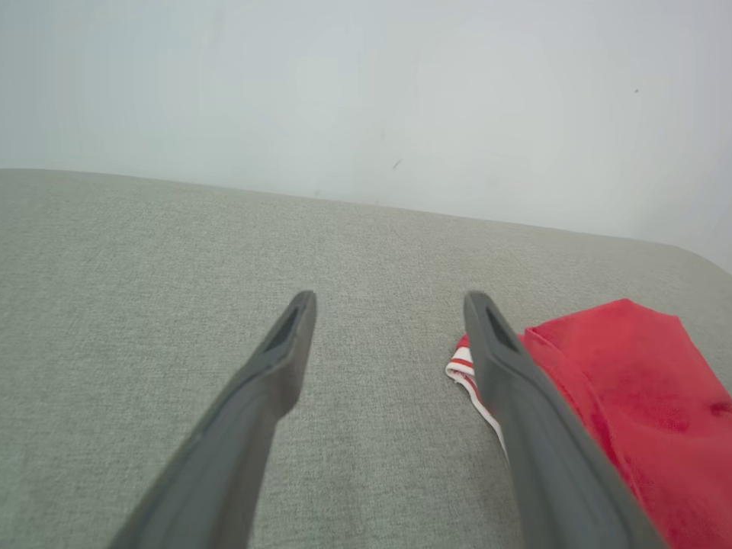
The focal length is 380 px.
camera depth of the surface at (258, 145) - 53.8 cm
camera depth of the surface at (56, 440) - 16.8 cm
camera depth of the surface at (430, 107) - 54.2 cm
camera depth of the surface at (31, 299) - 22.5 cm
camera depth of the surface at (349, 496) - 17.4 cm
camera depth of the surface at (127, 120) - 49.3 cm
